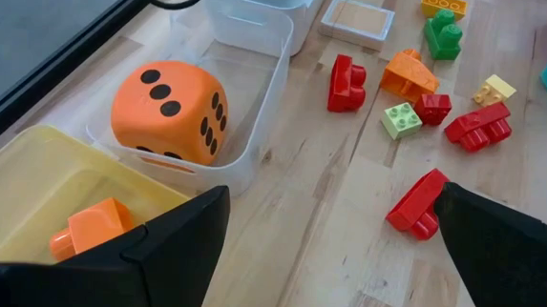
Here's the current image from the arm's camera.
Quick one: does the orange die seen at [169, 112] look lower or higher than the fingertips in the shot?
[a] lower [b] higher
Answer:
[b] higher
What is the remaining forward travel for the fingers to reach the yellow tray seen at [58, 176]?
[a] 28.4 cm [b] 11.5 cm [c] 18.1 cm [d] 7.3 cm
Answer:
[c] 18.1 cm
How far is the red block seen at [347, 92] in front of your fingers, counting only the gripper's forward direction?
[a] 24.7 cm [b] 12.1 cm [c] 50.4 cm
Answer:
[a] 24.7 cm
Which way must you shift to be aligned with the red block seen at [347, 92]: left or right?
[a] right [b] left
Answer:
[a] right
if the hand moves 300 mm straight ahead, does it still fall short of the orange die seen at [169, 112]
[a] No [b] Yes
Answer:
[a] No
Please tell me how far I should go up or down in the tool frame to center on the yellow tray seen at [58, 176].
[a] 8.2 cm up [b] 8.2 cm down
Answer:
[b] 8.2 cm down
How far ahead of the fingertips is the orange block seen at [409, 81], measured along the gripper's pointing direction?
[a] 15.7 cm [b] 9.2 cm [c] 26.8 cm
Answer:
[c] 26.8 cm
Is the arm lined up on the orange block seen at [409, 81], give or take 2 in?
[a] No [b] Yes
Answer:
[a] No
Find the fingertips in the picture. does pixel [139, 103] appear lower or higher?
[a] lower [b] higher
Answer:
[b] higher
